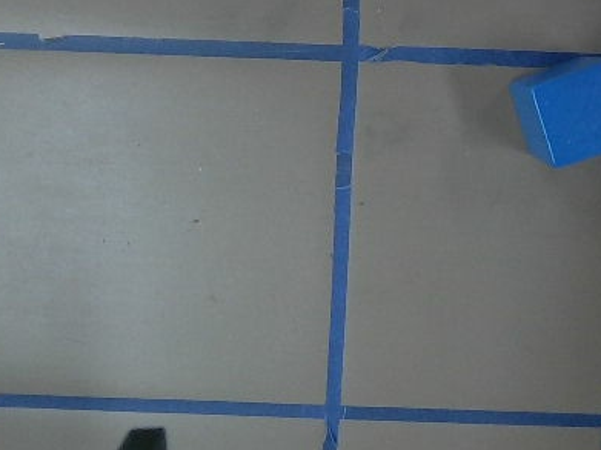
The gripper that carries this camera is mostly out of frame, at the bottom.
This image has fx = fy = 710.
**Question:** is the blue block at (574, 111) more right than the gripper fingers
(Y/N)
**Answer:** Y

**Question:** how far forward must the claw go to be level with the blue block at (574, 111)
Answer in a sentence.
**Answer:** The gripper's remaining advance to be level with the blue block at (574, 111) is 24.3 cm.

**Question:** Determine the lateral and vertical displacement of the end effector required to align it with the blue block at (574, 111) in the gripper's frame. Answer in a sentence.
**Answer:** In the tool frame, pointing the fingers straight at the blue block at (574, 111) calls for a shift of 12.3 cm to the right and 7.1 cm up.

